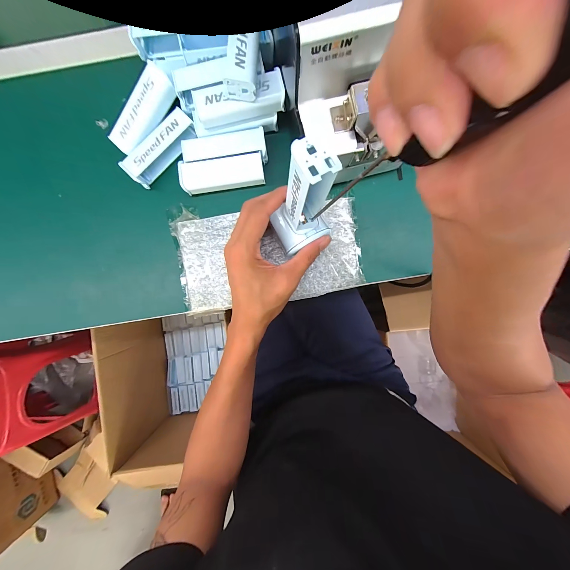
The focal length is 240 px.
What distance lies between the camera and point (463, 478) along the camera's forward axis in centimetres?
20.9

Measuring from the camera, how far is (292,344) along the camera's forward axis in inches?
18.01

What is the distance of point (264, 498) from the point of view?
25.3 centimetres

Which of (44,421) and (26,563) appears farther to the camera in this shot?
(26,563)

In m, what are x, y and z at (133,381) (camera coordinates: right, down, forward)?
(-0.466, 0.296, 0.742)

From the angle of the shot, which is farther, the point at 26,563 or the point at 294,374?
the point at 26,563

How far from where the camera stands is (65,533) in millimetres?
1041

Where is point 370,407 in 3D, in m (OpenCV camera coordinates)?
(0.121, 0.173, 0.341)

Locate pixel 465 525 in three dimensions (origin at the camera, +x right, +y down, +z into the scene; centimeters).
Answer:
(13.4, 17.9, 18.0)

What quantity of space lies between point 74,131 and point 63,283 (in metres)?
0.416

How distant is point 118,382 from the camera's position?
0.689m

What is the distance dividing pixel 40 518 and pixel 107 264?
3.647ft

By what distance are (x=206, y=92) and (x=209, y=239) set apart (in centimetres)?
16.1

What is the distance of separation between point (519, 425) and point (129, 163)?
0.479 meters

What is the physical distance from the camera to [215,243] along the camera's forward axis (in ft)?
1.029

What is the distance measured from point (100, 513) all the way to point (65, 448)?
1.167 ft

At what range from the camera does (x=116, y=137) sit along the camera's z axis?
0.963ft

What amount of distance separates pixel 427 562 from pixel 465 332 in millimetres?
163

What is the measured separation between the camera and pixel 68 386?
1.031m

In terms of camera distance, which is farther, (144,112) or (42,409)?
(42,409)

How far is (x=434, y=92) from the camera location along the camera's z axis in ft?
0.219

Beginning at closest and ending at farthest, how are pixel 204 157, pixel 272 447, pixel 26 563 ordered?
pixel 204 157, pixel 272 447, pixel 26 563

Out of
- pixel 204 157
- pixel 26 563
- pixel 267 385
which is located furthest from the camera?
pixel 26 563
